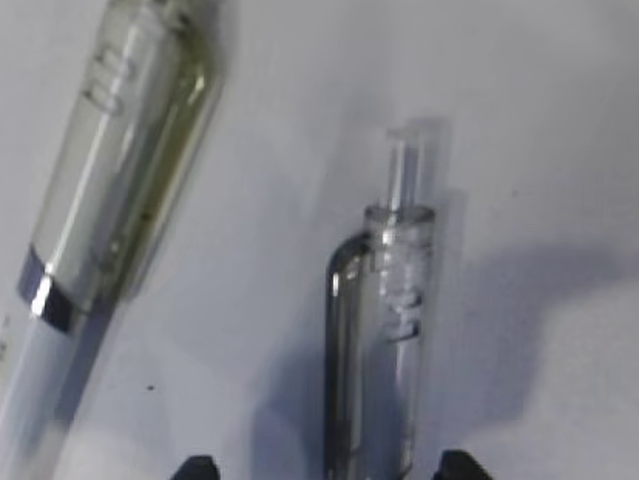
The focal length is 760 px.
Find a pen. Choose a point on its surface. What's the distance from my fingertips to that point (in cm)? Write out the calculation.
Where the fingertips would meet: at (321, 475), depth: about 12.1 cm
Pen: at (378, 269), depth: about 11.3 cm
Ahead = object depth - fingertip depth = 11.3 - 12.1 = -0.8 cm
Right of the fingertips: about 0.9 cm
Down from the fingertips: about -3.3 cm
Total distance = sqrt(ahead^2 + right^2 + down^2) = sqrt((-0.8)^2 + 0.9^2 + (-3.3)^2) = 3.5 cm
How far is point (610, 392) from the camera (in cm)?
12.8
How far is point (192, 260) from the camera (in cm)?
12.1
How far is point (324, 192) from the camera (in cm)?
11.7
